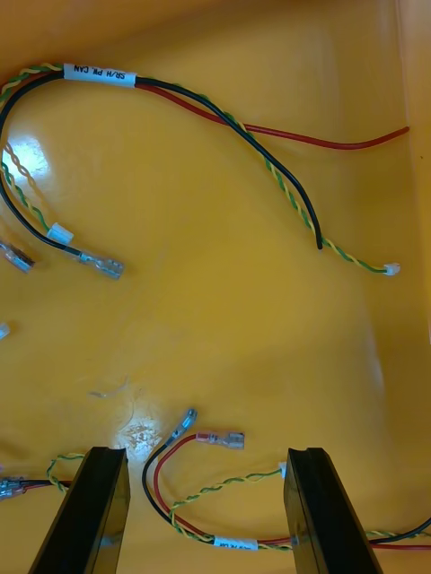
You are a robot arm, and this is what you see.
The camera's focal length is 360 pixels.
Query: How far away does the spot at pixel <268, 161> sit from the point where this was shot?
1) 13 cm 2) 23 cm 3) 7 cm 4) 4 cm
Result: 1)
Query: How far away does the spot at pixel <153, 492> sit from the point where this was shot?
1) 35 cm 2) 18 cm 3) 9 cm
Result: 2)
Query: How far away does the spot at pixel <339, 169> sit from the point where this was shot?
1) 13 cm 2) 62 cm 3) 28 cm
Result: 1)
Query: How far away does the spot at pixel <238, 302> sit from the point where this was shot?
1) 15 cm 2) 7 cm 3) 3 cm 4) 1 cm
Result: 1)
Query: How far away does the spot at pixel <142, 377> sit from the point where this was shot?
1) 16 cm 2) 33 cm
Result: 1)
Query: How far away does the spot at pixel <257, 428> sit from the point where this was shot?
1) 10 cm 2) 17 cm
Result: 2)
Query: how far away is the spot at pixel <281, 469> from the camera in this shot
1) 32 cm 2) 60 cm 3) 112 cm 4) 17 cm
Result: 4)
